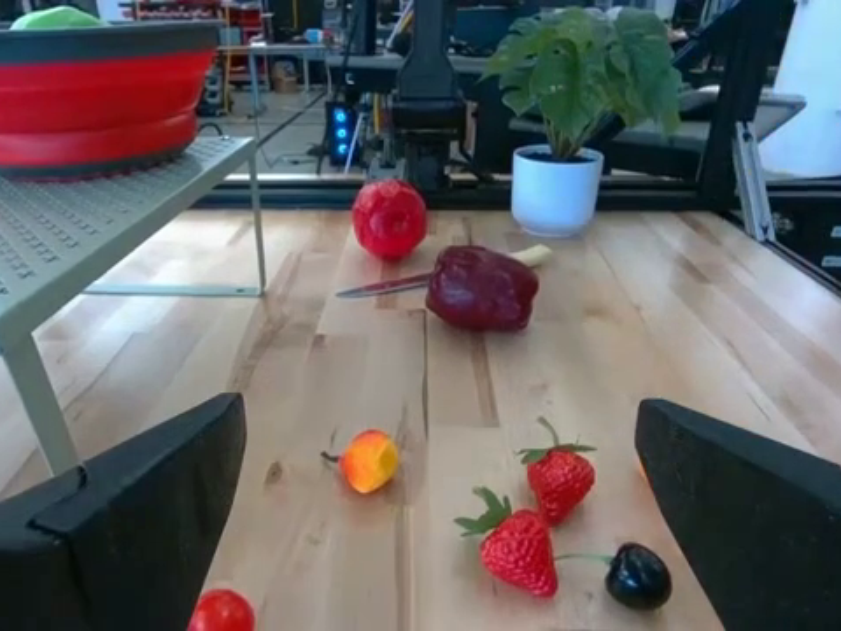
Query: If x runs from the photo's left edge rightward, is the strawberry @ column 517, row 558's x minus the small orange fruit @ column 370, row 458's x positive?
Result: yes
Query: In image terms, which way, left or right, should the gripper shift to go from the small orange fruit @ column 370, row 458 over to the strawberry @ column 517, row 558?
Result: right
